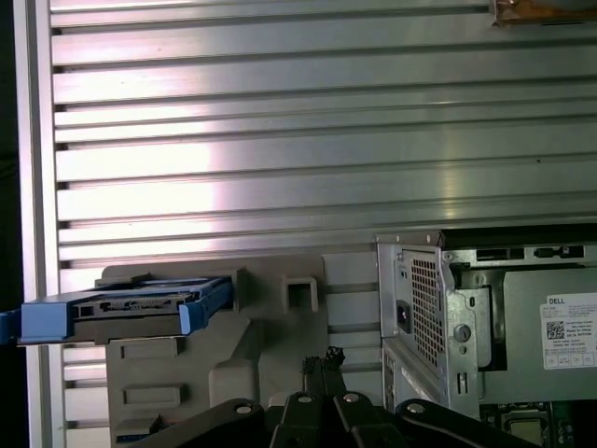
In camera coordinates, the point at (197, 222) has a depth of 369 mm.
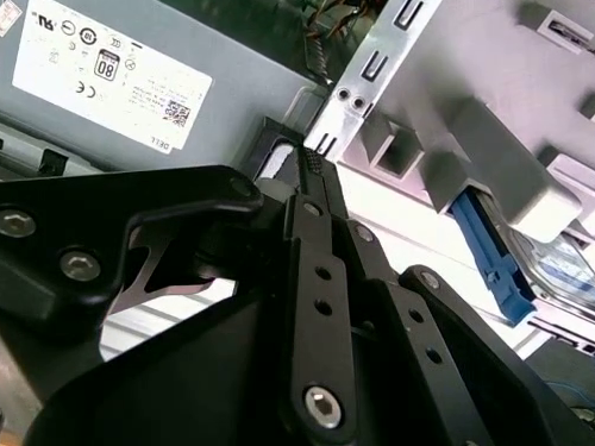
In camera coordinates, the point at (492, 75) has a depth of 347 mm.
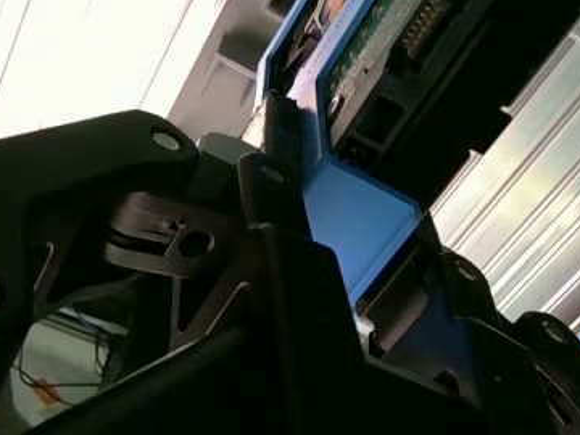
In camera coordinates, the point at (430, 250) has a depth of 133 mm.
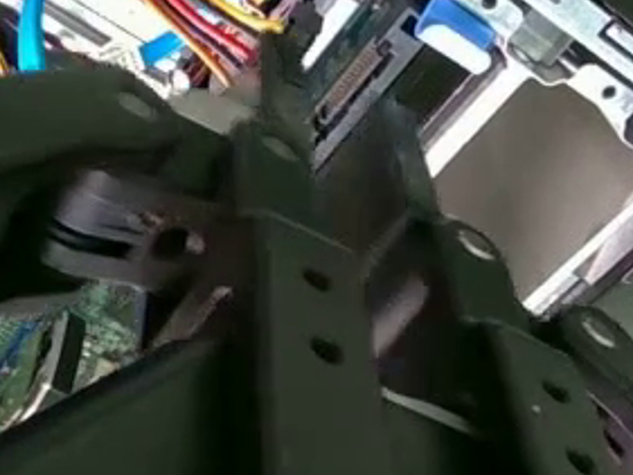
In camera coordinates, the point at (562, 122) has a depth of 280 mm.
